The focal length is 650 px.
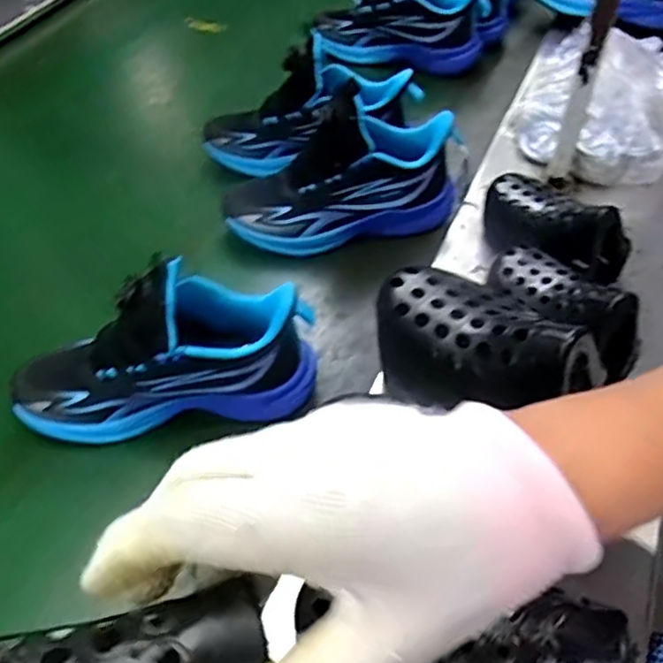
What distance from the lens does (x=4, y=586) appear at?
483 mm

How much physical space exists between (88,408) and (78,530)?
0.315 feet

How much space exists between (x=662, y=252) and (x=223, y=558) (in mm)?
638

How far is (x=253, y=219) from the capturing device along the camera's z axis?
686 mm

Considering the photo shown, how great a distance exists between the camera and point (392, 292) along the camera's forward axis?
460 mm

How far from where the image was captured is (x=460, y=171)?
0.74 m

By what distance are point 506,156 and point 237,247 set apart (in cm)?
35.3

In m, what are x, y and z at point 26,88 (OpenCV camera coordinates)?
(-0.502, -0.400, 1.070)

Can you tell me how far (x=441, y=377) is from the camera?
0.44m

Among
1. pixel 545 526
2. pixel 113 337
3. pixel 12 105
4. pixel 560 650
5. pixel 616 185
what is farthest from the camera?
pixel 12 105

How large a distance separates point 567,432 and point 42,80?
1.12 m

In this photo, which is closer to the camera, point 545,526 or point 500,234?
point 545,526

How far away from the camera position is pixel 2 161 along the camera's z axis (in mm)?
1099

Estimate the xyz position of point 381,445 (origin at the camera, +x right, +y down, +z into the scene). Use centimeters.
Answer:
(1.5, 3.5, 19.8)

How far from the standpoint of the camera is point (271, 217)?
67.9 cm

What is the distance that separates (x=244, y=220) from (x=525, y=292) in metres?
0.30

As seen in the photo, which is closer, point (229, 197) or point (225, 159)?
point (229, 197)

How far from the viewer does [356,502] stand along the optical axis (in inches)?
6.70

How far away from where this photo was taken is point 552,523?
0.18 meters

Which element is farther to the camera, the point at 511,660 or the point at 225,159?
the point at 225,159

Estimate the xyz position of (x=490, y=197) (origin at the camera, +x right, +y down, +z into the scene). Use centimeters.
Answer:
(16.1, -13.6, 65.8)

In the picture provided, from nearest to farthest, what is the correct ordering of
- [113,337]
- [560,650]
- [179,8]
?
[560,650] → [113,337] → [179,8]

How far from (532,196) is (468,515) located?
0.50 meters
